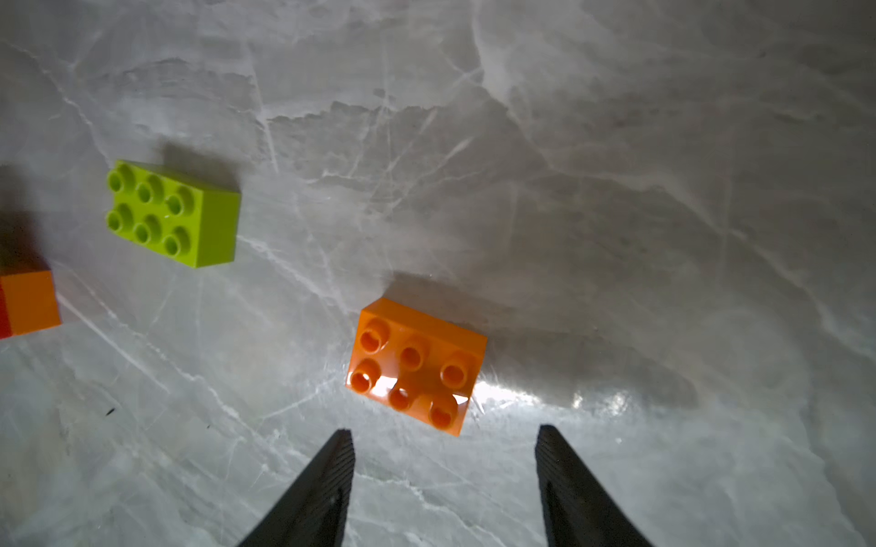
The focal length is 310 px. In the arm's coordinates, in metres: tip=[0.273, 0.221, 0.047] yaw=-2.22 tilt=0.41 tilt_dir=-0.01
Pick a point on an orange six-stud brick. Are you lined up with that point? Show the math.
Orange six-stud brick: pixel (418, 364)
Where the gripper would land: (448, 417)
Error right in the image ≈ -0.012 m
Error up in the image ≈ 0.017 m
Image right, in the arm's axes = (cos(yaw), sin(yaw)) = (cos(-2.22), sin(-2.22)) = (-0.605, -0.797)
Image up, in the arm's axes = (-sin(yaw), cos(yaw)) = (0.797, -0.605)
Move = error right × image right + error up × image up = -0.012 × (-0.605, -0.797) + 0.017 × (0.797, -0.605) = (0.021, -0.001) m
Target = tip + move = (0.273, 0.221) + (0.021, -0.001) = (0.294, 0.220) m
Distance to move = √(0.021² + (-0.001)²) = 0.021 m
Lined up (within 0.02 m)? 0.021 ≥ 0.02, so no
